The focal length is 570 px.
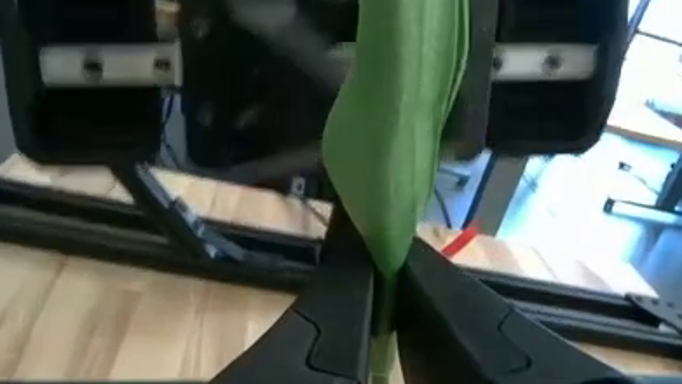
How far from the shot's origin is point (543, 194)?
3171 mm

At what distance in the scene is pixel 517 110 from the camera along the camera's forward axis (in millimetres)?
182

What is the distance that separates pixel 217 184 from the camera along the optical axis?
2.091 feet

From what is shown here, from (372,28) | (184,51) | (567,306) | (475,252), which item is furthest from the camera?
(475,252)

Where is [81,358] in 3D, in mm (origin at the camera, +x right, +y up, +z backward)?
(-178, -114, -390)

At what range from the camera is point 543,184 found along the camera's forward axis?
3343 millimetres

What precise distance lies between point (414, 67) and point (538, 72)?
10.0 cm

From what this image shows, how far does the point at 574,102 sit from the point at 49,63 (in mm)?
157

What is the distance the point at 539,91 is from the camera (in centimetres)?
18.0

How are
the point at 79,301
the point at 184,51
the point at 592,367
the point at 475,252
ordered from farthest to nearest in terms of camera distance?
the point at 475,252 > the point at 79,301 > the point at 184,51 > the point at 592,367

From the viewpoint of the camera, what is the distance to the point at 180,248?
19.27 inches

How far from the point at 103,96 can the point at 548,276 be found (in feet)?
1.964

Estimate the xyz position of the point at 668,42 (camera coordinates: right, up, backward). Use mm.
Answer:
(2593, 1181, -4424)

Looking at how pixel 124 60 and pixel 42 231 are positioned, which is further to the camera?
pixel 42 231

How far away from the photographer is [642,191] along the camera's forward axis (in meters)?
3.609

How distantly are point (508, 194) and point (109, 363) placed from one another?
155.6 centimetres

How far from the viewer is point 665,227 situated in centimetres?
317.9

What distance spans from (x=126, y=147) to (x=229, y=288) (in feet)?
1.145

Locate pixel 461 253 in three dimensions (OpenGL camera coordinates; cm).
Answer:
(13.7, -7.0, -65.2)

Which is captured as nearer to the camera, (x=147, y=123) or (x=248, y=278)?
(x=147, y=123)

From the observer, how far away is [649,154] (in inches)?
161.30

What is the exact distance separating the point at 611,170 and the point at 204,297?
388.3 cm
